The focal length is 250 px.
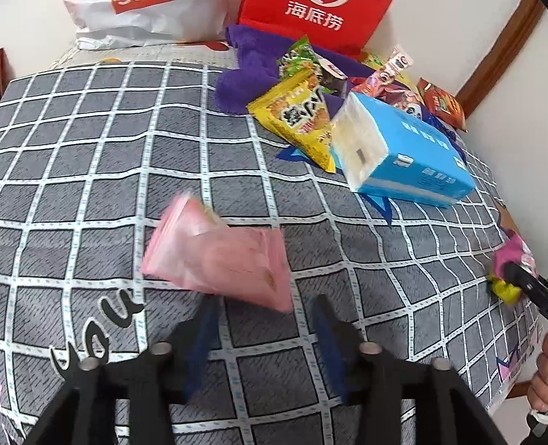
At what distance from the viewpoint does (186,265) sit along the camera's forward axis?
0.108m

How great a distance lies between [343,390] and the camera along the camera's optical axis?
6.0 centimetres

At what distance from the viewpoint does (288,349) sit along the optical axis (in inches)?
4.67

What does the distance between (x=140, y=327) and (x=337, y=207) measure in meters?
0.153

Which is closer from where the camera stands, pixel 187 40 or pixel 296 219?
pixel 296 219

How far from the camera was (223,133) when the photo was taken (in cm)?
19.7

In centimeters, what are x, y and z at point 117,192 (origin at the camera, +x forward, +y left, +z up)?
(13.8, 9.9, 2.1)

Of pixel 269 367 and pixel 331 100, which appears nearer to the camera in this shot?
pixel 269 367

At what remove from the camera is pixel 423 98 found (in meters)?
0.518

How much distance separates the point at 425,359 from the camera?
0.142 meters

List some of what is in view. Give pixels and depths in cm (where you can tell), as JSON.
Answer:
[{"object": "pale pink packet", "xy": [220, 264]}, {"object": "checked grey cloth", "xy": [85, 157], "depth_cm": 14.3}, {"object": "yellow packet", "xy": [302, 116], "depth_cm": 18.3}]

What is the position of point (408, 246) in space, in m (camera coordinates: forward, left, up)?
(0.196, -0.117, -0.020)

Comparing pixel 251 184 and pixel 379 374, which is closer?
pixel 379 374

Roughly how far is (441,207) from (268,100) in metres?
0.228

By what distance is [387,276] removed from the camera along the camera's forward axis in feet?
0.547

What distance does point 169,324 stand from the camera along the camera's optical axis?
4.25 inches

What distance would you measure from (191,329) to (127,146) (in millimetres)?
146

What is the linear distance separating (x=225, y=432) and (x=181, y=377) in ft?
0.208
